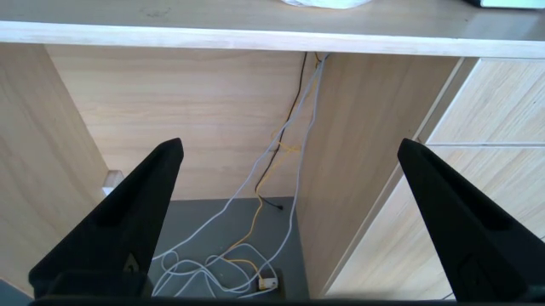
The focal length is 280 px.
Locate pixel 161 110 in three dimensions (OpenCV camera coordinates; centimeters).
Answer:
(-33.1, -15.9, 87.9)

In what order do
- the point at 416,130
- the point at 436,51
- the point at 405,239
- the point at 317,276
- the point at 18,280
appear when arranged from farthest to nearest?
the point at 317,276 → the point at 18,280 → the point at 405,239 → the point at 416,130 → the point at 436,51

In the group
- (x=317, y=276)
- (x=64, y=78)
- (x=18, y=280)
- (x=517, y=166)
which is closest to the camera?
(x=517, y=166)

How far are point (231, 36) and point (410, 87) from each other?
27.7cm

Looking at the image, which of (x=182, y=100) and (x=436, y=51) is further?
(x=182, y=100)

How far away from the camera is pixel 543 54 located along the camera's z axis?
1.027ft

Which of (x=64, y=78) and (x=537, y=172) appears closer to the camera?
(x=537, y=172)

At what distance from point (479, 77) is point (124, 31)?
394mm

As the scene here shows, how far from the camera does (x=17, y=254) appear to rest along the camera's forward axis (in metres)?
0.657

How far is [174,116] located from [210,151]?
0.185 metres

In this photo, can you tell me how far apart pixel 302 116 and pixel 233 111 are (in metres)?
0.221

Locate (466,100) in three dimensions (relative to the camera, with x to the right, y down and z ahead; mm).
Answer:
(256, -79, 360)

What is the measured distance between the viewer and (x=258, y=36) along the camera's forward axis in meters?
0.279

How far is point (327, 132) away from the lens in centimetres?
76.6

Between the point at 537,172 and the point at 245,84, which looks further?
the point at 245,84

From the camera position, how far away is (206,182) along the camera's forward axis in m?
1.151

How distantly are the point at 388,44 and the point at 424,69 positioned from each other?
116 mm

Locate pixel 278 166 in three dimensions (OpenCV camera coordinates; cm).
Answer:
(3.8, 2.0, 109.3)

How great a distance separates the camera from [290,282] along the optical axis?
1045 millimetres

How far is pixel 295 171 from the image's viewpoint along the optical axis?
1121mm

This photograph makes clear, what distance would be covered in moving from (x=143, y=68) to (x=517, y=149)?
2.775ft

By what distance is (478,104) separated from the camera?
0.365 metres

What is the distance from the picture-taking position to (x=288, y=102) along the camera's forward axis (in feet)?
2.868
